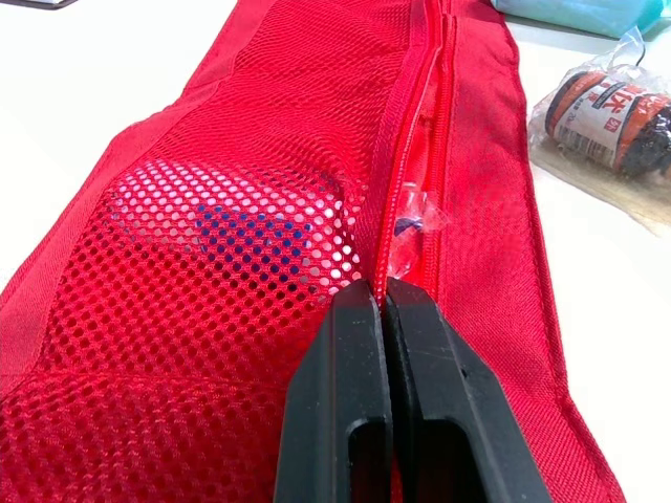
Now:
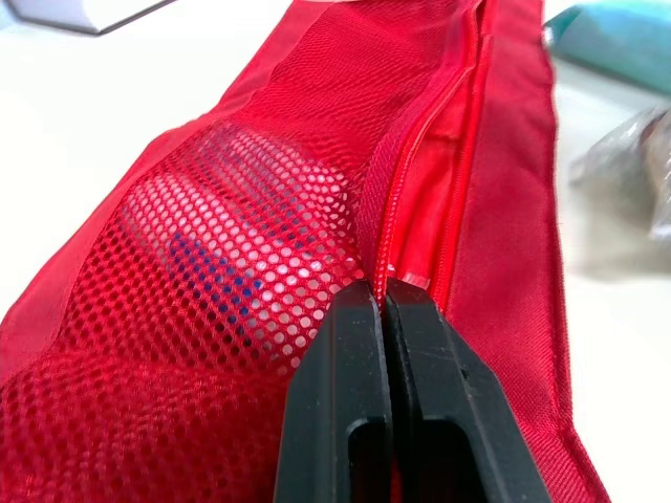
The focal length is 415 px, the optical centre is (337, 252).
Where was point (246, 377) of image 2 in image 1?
moved
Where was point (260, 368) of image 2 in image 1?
moved
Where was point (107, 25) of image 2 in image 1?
out of view
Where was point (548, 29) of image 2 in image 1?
out of view
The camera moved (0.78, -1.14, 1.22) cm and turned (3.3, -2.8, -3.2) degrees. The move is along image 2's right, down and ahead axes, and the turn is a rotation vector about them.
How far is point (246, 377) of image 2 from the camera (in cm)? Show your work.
Same point in image 1: it moved, so can't triangulate
Depth by eye ≈ 9.4 cm
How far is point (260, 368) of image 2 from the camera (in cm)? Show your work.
Same point in image 1: it moved, so can't triangulate
Depth by eye ≈ 9.5 cm
